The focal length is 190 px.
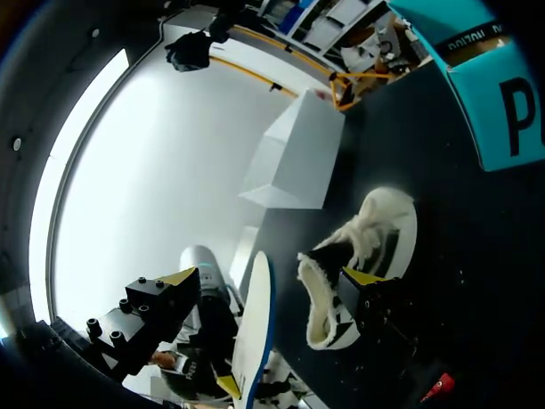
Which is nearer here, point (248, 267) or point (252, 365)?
point (252, 365)

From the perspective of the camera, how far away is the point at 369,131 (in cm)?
36.7

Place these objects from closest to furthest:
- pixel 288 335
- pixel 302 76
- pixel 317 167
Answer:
1. pixel 288 335
2. pixel 317 167
3. pixel 302 76

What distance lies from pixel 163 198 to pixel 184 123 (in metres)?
0.696

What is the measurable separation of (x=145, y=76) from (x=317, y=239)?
7.255ft

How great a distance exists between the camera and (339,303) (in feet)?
0.595

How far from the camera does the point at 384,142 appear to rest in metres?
0.313

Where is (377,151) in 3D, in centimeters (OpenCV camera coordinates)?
(21.1, -10.8, 32.7)

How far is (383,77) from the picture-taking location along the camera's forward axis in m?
1.267

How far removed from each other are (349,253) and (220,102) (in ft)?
5.984

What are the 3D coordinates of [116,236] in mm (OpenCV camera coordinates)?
(-1362, 279, 1208)

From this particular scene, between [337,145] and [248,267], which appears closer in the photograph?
[337,145]

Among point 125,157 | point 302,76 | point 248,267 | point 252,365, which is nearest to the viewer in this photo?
point 252,365

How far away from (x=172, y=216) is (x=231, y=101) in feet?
3.952

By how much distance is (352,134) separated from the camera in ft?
1.395

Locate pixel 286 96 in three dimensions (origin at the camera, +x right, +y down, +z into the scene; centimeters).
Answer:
(15.2, -117.2, 181.1)

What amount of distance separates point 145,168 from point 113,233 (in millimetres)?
646

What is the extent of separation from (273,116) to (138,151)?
4.399 feet

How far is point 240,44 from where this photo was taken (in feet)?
4.998

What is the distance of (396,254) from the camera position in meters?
0.189

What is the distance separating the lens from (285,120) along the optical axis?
615 mm

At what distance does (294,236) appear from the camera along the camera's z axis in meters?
0.514

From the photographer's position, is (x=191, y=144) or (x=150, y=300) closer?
(x=150, y=300)
